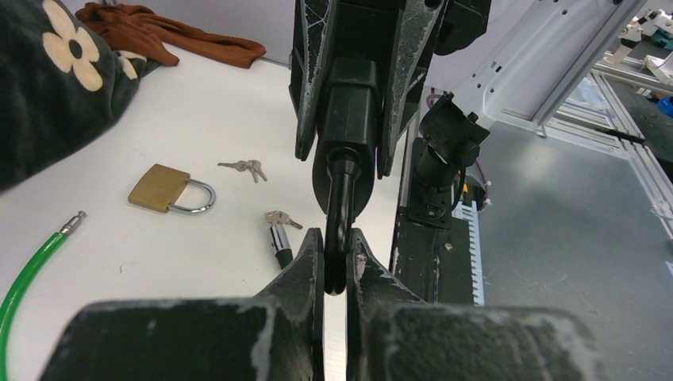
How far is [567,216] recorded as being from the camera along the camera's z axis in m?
0.598

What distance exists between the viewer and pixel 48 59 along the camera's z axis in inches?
16.33

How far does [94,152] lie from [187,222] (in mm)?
185

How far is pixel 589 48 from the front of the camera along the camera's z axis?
0.660m

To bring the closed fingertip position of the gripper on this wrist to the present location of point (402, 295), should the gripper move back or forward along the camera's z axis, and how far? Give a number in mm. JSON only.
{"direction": "back", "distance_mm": 70}

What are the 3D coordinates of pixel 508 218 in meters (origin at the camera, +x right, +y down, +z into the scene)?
(0.275, 0.045, 0.563)

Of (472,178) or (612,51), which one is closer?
(472,178)

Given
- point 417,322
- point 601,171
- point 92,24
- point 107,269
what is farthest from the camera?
point 601,171

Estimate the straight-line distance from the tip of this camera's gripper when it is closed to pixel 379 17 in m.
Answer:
0.109

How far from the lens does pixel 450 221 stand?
52.8 centimetres

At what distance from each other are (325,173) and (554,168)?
704 millimetres

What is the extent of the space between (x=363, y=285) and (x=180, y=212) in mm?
419

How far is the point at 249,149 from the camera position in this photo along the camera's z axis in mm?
547

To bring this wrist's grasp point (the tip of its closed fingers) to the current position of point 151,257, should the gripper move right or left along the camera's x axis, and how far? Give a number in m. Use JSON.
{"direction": "left", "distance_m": 0.222}

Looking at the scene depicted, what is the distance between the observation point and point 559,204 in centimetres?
61.5

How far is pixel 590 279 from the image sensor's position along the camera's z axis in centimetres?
51.5

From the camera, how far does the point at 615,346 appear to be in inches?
17.70

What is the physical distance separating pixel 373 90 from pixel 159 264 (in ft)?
1.200

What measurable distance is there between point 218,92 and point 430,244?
454 millimetres

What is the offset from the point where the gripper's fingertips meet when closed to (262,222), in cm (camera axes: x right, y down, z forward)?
(-10.6, 2.3, 31.5)

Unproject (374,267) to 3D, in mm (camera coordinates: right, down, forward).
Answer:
(9, 22, 99)

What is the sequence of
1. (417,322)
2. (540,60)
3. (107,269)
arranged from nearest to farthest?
1. (417,322)
2. (107,269)
3. (540,60)

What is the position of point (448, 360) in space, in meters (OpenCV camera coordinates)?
(0.010, 0.015, 0.031)

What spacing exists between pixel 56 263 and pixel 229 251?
0.183 metres

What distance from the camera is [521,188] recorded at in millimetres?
622

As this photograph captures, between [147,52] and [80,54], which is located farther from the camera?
[147,52]

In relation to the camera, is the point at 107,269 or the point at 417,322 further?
the point at 107,269
